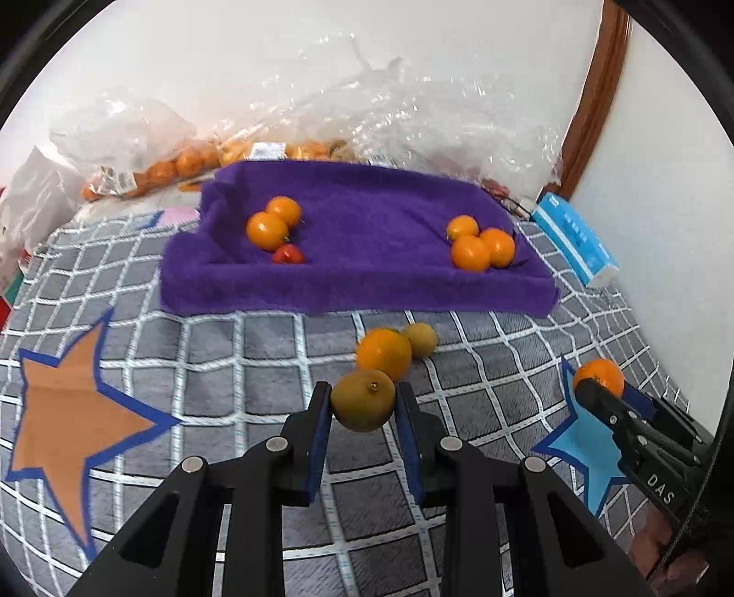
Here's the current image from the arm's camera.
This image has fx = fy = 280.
width across the kiwi-like brown-green fruit at (363, 398): 1.0 in
the small red fruit at (289, 253) vs the purple towel nearer: the small red fruit
camera depth of the small yellow-green fruit at (421, 336): 7.4 in
